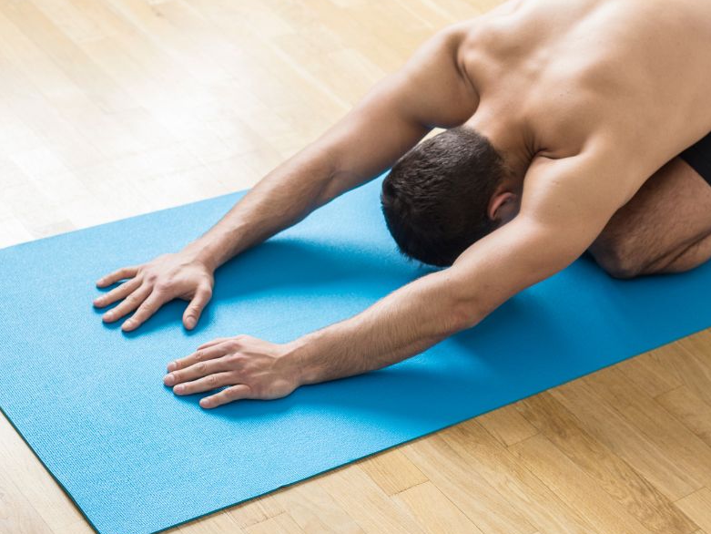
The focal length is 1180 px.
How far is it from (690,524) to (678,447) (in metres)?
0.17

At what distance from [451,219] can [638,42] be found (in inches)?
18.6

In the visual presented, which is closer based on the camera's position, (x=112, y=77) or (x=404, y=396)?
(x=404, y=396)

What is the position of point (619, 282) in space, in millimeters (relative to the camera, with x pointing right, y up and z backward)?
(542, -31, -2405)

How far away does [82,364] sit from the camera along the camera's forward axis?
6.64 ft

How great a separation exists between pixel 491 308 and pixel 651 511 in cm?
43

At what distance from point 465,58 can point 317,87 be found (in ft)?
2.20

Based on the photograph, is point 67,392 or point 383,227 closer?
point 67,392

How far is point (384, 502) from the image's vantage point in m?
1.88

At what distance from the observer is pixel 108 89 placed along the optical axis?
2.71 meters

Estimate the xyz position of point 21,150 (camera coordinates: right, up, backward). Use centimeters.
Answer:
(-69, 24, -248)

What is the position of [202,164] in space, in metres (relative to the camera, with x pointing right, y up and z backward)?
(-0.33, 0.22, -2.54)

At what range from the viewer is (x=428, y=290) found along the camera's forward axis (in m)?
1.98

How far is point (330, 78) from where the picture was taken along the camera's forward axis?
2868 millimetres

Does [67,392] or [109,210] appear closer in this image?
[67,392]

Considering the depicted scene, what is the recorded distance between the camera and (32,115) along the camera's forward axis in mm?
2585

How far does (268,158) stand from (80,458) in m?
0.93

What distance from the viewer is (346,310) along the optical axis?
2.20 meters

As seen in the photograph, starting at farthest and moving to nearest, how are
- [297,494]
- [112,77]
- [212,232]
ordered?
[112,77] → [212,232] → [297,494]

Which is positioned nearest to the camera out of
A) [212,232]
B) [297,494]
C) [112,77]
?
[297,494]

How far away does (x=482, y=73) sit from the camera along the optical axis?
2.20 meters

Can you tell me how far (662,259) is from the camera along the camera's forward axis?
2.40m

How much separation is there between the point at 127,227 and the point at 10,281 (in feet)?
0.86
